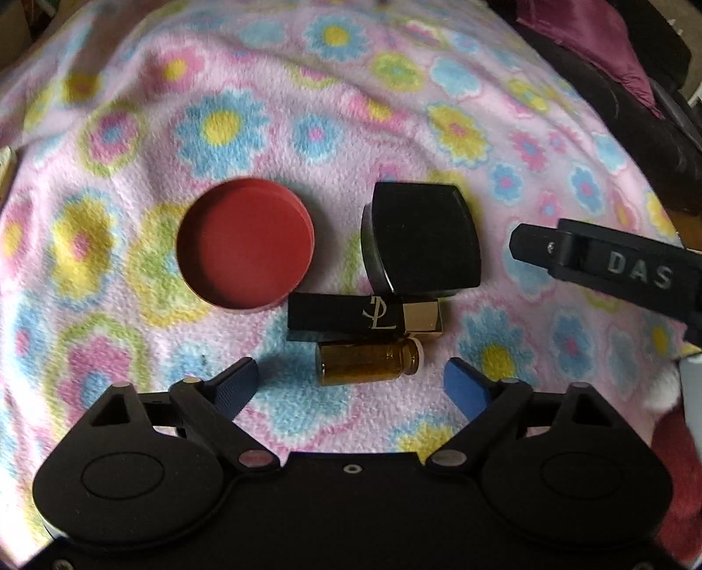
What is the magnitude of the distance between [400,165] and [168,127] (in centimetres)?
15.4

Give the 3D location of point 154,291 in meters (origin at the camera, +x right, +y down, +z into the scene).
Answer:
(-0.107, 0.003, 0.155)

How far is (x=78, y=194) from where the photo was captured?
0.468 ft

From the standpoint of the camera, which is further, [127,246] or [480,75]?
[480,75]

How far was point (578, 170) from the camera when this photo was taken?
24.5cm

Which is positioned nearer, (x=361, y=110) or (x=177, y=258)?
(x=177, y=258)

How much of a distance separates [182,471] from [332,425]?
105 mm

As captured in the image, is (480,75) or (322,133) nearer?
(322,133)

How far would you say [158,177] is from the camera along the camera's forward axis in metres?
0.163

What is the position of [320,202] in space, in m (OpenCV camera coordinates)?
(-0.019, -0.049, 0.191)

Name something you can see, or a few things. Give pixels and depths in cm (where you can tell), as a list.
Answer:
- small amber vial [370, 361]: 15.6 cm
- red round lid [246, 245]: 16.8 cm
- flowered blanket [262, 109]: 19.0 cm
- black square case [422, 240]

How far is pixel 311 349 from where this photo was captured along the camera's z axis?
0.164m

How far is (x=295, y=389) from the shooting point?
0.153 m

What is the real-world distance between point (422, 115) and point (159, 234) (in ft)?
0.658

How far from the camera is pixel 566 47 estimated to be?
59.1 cm

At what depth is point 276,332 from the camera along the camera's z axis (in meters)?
0.164

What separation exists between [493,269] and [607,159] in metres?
0.232

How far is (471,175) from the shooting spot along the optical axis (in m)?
0.222
